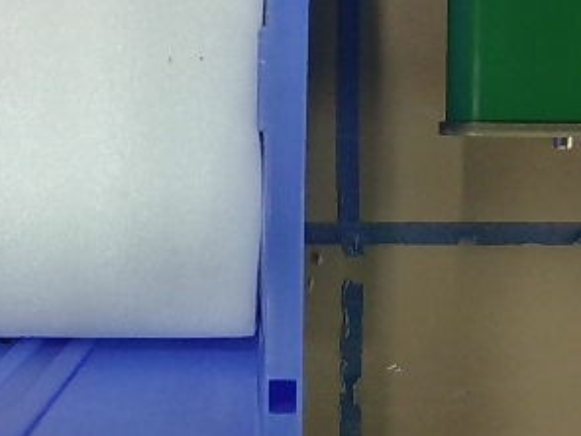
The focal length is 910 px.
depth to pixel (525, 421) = 41.4 cm
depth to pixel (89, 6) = 35.8 cm
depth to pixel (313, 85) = 39.5 cm
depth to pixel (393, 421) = 41.2 cm
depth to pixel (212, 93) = 36.3 cm
